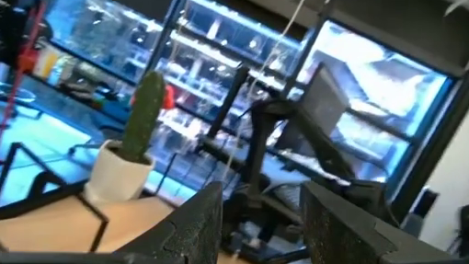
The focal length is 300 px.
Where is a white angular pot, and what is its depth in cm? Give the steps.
Position in the image: (117, 176)
Endpoints: (93, 165), (141, 190)
Apparent span = √((141 - 93)² + (190 - 165)²) = 54 px
Physical span ≈ 12.5 cm
Depth = focal length × physical span / apparent span = 300 × 12.5 / 54 = 69.4 cm
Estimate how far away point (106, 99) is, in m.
2.120
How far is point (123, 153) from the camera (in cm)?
70.8
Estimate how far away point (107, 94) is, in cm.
222.8
